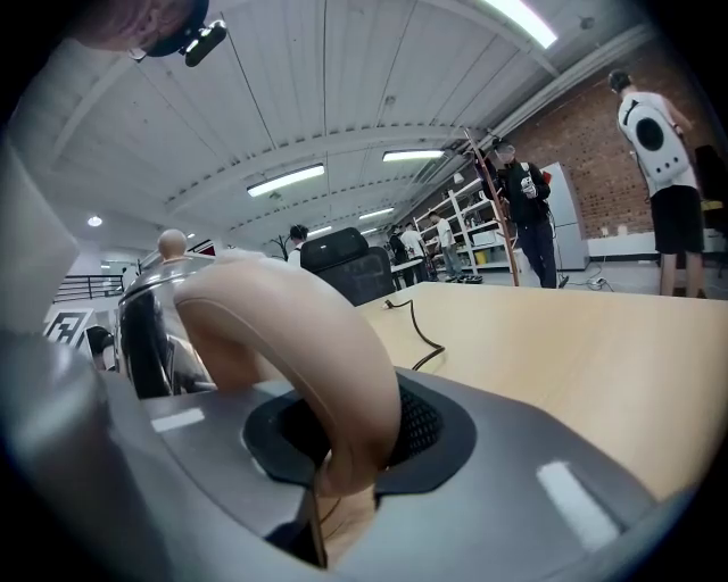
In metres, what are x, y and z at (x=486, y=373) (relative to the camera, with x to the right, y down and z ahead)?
(0.131, 0.091, 0.148)

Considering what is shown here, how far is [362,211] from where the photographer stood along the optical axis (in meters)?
4.202

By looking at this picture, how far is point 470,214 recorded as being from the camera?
2856 mm

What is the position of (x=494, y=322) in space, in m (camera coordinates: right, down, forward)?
(0.211, 0.056, 0.233)

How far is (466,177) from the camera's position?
2.777 meters

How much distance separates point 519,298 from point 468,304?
0.346 feet

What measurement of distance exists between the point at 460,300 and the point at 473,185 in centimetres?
311.1

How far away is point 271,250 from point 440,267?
15.895 feet

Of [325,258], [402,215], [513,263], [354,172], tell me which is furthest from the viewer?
[402,215]

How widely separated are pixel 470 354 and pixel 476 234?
10.943ft

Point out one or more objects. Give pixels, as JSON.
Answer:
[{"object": "beige handle", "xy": [306, 331]}]

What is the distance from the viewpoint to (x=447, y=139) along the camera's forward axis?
191.9 centimetres

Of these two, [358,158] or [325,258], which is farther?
[358,158]

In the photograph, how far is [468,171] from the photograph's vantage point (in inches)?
105.39

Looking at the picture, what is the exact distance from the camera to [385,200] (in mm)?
4070

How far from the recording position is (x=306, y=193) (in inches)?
112.46

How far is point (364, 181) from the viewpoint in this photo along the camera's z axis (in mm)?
3090

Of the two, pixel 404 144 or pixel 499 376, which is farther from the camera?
pixel 404 144
